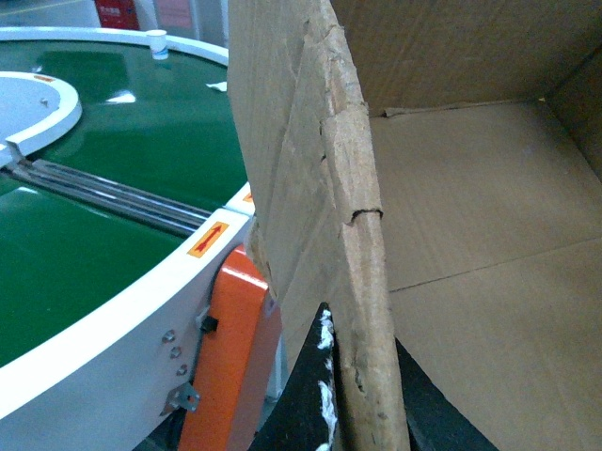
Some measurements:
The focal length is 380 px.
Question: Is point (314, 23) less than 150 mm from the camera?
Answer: Yes.

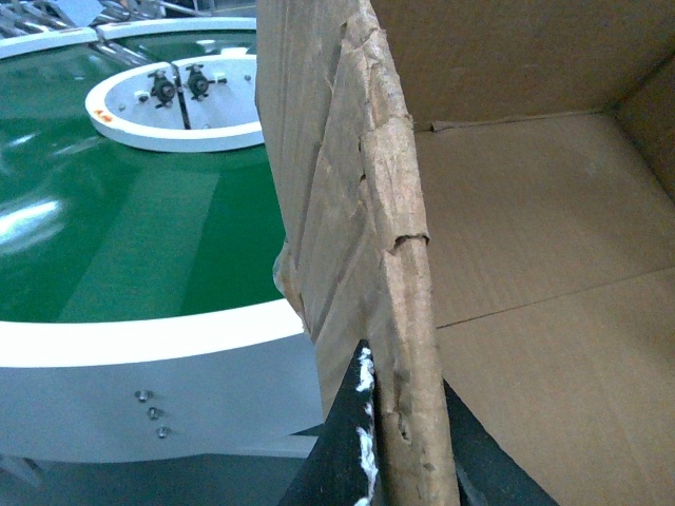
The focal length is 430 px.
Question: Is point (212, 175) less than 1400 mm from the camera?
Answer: Yes.

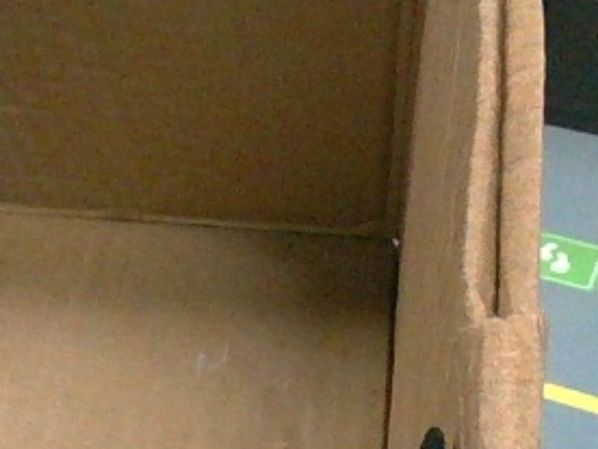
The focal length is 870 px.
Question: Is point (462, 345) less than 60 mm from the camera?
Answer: No.

